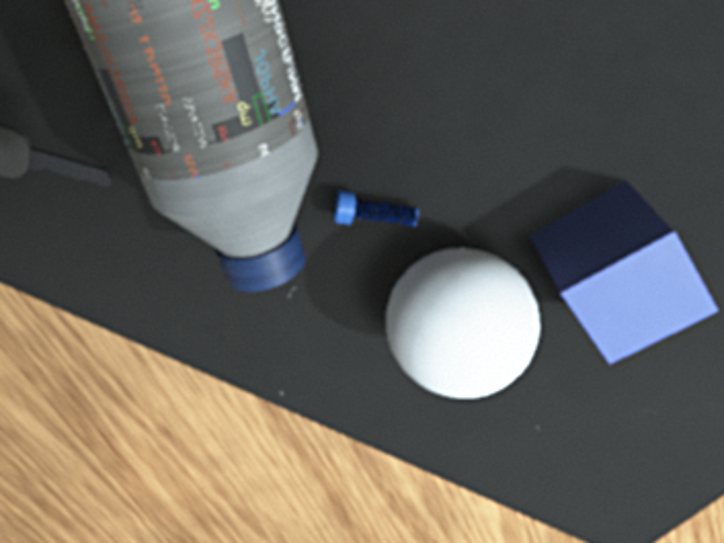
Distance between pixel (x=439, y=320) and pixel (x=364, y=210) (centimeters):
5 centimetres
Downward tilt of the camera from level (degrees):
57°
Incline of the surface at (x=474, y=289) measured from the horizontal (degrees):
61°
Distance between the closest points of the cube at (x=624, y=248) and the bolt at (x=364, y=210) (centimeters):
5 centimetres
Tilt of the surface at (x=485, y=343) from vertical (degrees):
67°
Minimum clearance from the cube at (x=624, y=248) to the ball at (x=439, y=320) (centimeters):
1 centimetre
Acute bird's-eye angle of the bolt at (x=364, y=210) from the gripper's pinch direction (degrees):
8°
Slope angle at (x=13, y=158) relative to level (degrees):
0°
